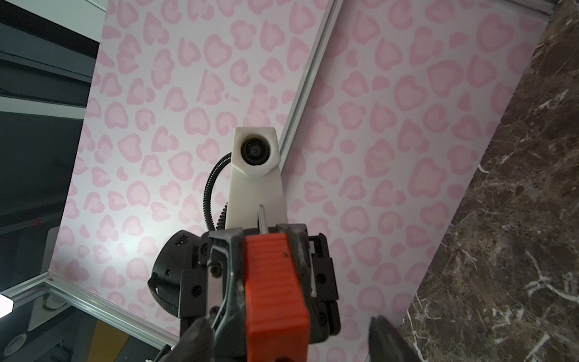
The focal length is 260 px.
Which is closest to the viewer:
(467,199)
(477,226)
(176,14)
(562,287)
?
(562,287)

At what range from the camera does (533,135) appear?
415mm

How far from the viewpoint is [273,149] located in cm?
19.3

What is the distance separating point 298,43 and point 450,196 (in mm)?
485

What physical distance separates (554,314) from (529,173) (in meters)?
0.196

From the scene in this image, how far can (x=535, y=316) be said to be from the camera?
0.306 m

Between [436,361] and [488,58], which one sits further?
[488,58]

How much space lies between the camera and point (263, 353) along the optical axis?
0.086 m

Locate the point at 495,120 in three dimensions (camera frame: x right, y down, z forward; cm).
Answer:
(45.1, -12.3, 57.4)

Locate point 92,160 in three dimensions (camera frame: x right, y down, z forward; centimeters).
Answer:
(-54.9, -5.3, 72.2)

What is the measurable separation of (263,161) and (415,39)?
21.98 inches

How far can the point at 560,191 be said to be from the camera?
1.101 feet

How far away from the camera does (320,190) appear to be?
0.650 metres

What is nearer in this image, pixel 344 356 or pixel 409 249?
pixel 409 249

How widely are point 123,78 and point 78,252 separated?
0.487 meters

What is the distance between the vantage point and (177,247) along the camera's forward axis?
0.805 feet

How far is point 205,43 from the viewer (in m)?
0.642

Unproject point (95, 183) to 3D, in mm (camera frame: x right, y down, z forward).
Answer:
(-544, 8, 729)

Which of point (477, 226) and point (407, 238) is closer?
point (477, 226)

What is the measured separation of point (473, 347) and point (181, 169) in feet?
2.237

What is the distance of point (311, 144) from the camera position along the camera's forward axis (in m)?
0.637

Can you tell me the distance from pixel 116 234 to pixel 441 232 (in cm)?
85.7

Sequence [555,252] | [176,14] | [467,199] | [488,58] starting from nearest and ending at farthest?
[555,252] < [467,199] < [488,58] < [176,14]
